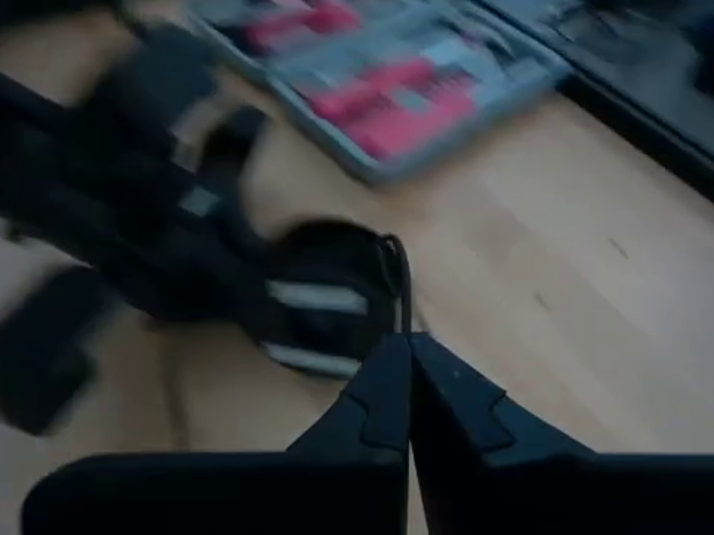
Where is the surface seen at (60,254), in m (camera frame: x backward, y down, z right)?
(-0.277, -0.007, -0.170)

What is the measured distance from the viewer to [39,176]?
186 mm

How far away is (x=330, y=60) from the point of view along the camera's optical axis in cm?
36.0

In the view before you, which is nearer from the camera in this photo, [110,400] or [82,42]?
[110,400]

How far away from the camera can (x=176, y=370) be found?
24.1 cm

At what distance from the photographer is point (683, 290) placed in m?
0.283

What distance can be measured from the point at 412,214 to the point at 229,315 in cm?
13.8

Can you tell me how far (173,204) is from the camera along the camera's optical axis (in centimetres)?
20.6

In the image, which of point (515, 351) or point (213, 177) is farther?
point (515, 351)

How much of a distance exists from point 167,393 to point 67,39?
0.331 meters

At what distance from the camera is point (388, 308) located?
0.188m

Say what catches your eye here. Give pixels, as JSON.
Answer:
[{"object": "thin wire", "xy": [396, 286]}]

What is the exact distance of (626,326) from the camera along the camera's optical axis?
0.877ft

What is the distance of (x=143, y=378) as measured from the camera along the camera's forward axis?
23.8 cm

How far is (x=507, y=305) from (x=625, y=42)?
0.324 metres

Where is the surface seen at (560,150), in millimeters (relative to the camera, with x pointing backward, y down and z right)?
(-349, -85, 147)

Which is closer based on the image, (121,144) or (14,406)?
(14,406)

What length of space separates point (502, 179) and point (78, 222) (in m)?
0.255
